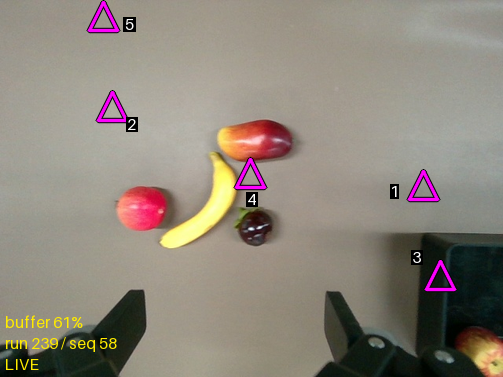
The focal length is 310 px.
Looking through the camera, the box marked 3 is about 17 inches away.
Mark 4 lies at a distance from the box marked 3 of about 13 inches.
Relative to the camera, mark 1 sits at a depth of 20 inches.
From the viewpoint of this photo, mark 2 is 22 inches away.
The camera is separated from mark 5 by 21 inches.
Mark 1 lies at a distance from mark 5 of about 25 inches.
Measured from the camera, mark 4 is 21 inches away.
